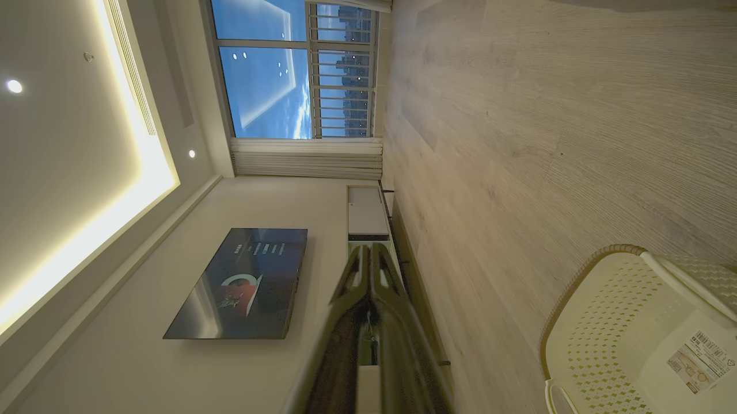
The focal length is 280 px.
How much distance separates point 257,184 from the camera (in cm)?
400.4

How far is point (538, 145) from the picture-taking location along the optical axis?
0.76m

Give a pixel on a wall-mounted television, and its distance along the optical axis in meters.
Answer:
(242, 282), 2.159 meters

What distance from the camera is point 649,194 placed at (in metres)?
0.47

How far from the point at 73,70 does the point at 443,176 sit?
10.938ft

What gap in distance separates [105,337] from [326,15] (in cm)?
405.7

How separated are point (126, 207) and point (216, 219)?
0.86 m

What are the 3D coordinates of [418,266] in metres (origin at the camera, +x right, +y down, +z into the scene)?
(0.369, 0.435, 2.088)

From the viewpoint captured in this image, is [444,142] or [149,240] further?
[149,240]

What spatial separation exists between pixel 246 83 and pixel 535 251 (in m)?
4.42

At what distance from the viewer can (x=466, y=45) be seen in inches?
48.35

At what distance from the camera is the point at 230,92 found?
4143 mm

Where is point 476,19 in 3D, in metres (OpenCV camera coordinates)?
(0.432, -0.746, 1.121)

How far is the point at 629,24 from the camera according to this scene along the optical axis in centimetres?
49.0

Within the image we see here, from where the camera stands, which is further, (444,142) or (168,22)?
(168,22)

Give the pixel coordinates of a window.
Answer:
[270,75]

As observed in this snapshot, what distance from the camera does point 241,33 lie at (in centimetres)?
385.1

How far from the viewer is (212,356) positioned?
1736 mm

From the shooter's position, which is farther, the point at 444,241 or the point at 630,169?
the point at 444,241
